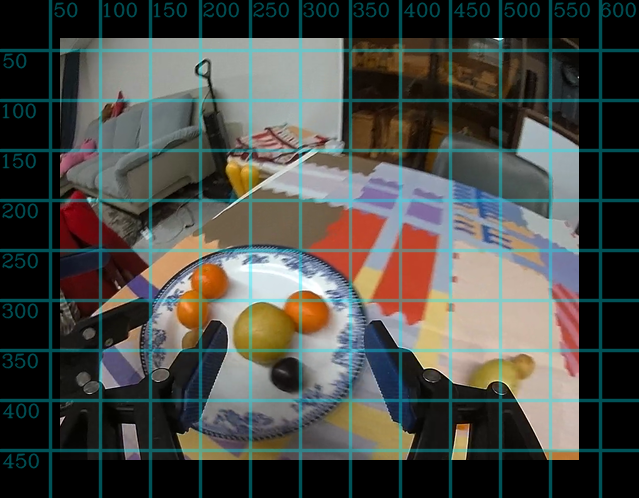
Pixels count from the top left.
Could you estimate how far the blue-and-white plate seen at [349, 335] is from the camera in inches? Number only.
8.5
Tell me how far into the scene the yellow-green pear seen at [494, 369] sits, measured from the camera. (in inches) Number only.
6.1
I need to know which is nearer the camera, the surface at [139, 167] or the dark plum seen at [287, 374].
dark plum seen at [287, 374]
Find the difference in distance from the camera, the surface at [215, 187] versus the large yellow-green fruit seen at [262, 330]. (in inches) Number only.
67.9
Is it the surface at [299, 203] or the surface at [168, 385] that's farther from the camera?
surface at [299, 203]
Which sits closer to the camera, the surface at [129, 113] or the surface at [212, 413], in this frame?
surface at [212, 413]
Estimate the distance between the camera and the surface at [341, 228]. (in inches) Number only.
14.3
